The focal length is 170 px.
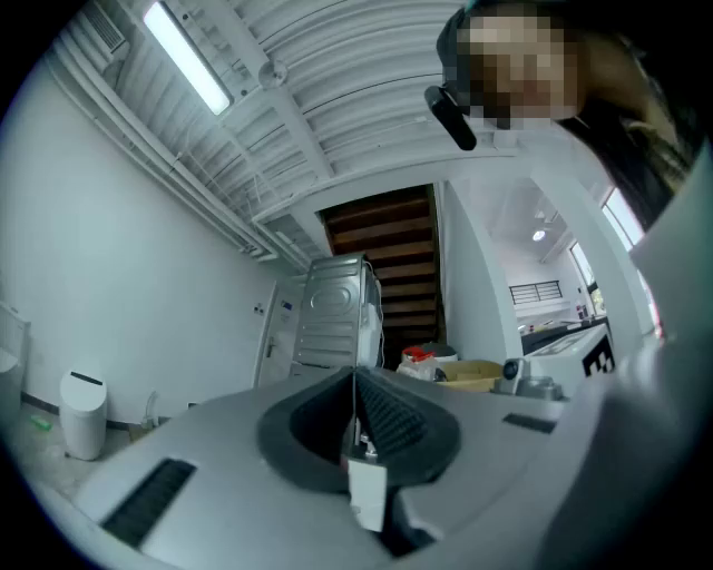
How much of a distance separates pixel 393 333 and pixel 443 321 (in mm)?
807

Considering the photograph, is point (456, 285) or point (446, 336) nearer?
point (456, 285)

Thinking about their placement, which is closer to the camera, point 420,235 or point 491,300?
point 491,300

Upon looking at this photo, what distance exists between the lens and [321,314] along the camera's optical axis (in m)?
1.128

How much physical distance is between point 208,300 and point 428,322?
9.487 ft

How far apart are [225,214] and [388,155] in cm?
181.3

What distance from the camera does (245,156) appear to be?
3.686ft

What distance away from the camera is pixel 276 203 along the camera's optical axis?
1653mm

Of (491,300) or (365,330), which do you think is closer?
(491,300)

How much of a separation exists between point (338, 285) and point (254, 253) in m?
1.751

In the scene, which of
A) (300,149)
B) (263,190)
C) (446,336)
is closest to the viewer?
(300,149)

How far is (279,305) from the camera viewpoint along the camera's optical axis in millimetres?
2704

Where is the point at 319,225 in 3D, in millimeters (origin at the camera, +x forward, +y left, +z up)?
(1863, 425, 691)

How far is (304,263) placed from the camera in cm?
254.4

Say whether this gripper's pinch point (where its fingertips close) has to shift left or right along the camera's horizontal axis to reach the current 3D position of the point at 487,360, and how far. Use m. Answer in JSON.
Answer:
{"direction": "right", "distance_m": 0.804}

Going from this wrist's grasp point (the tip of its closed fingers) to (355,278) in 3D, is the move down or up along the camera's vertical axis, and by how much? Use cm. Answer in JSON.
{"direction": "up", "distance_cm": 9.4}

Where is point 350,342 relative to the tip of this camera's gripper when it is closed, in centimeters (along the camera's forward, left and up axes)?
(86.5, 4.1, -29.3)

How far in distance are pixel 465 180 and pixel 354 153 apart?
1.014m

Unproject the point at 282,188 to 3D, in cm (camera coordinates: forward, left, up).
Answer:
(164.3, 82.1, 107.9)

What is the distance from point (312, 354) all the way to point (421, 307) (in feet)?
5.448

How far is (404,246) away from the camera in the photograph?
6.130 ft

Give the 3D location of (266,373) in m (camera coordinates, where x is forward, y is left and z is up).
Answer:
(2.227, 1.365, -1.366)

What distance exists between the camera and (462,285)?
1328 mm

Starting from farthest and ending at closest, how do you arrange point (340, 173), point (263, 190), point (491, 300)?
point (263, 190)
point (340, 173)
point (491, 300)

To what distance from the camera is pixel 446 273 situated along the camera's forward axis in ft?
5.953

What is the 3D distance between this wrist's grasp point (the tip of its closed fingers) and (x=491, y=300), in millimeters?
1016

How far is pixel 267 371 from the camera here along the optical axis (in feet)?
7.408
